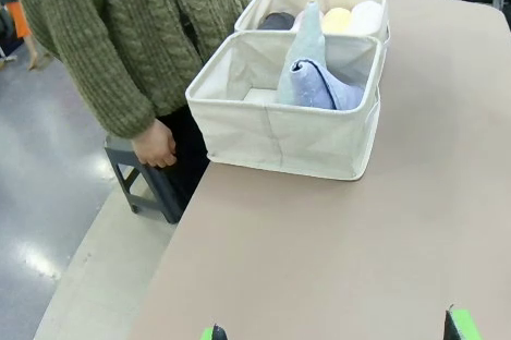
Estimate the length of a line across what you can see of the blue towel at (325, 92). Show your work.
Actual span: about 5.5 cm
Edges: (323, 108), (328, 70)
Span in pixels = sqrt((328 - 323)^2 + (108 - 70)^2) = 38 px
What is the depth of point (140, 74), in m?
0.691
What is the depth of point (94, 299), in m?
1.542
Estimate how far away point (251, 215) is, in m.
0.607
